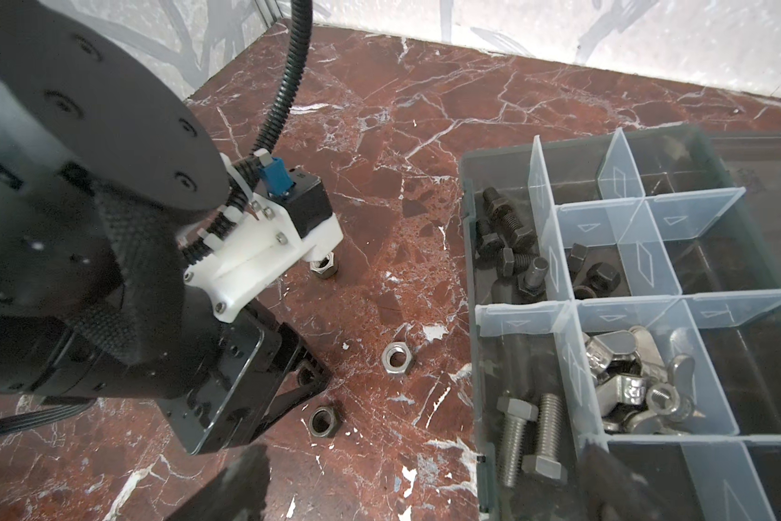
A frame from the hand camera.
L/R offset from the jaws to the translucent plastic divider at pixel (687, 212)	8.0 inches right
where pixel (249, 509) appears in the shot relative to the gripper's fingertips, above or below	Below
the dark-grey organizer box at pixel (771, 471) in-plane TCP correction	8.4 inches right, then 3.7 inches down
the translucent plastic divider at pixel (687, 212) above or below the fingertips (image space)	Above
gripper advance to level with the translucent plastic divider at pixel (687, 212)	6.6 inches
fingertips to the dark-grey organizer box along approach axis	2.2 inches
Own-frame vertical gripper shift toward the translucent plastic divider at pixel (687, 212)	Up
